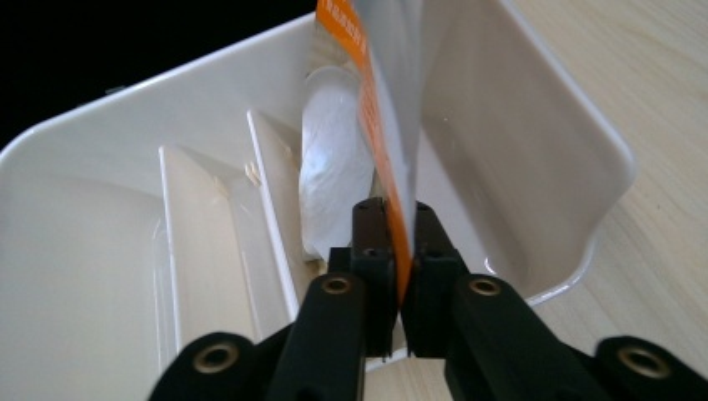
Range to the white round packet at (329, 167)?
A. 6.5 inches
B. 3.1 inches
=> A. 6.5 inches
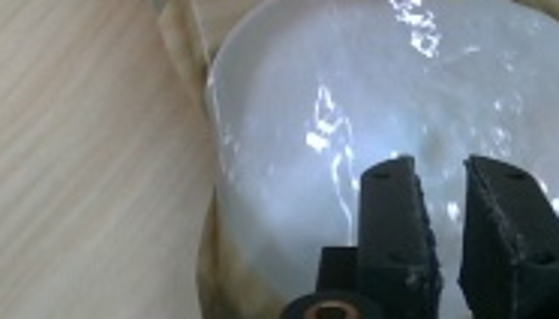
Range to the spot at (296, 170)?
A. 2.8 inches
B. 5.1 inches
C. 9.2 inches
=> B. 5.1 inches
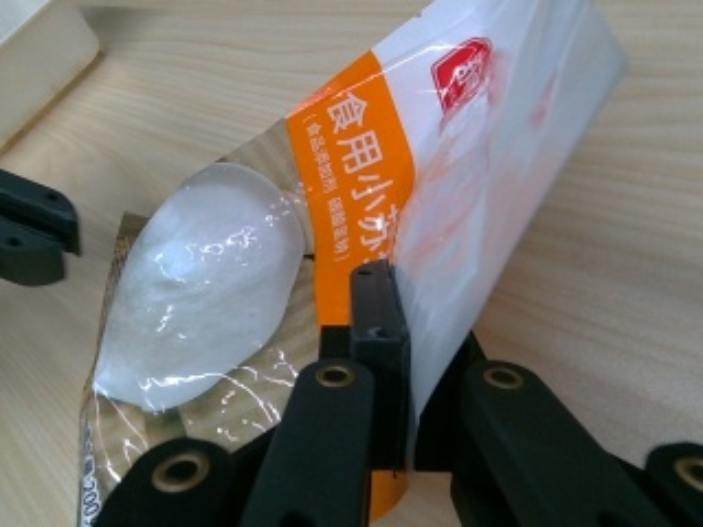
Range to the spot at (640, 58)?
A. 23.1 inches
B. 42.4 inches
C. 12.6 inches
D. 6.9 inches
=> D. 6.9 inches
